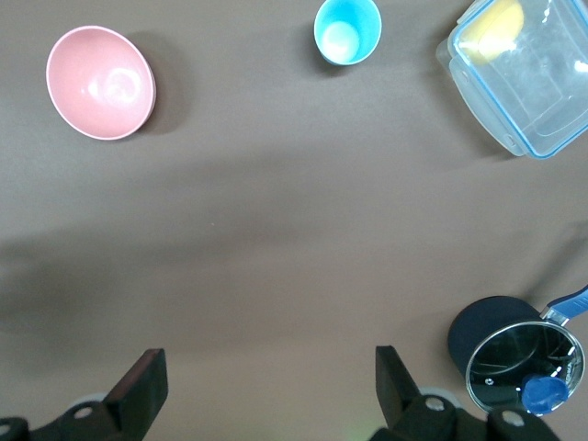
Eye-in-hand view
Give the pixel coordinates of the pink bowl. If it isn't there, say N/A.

(102, 83)

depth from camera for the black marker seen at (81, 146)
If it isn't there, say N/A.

N/A

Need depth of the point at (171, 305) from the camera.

590 millimetres.

